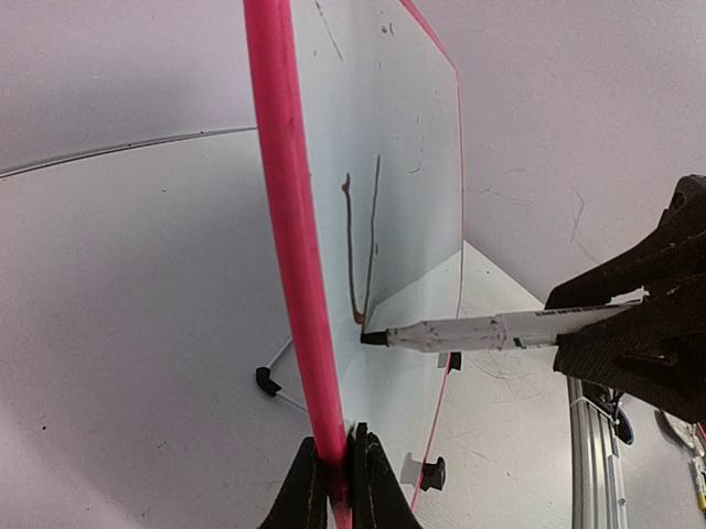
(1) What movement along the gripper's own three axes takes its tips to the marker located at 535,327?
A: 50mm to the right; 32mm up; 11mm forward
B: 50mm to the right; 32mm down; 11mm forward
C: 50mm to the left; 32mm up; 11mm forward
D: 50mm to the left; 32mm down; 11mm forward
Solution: A
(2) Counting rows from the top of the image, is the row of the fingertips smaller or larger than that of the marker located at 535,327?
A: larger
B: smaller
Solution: A
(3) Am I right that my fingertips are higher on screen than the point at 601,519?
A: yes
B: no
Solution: A
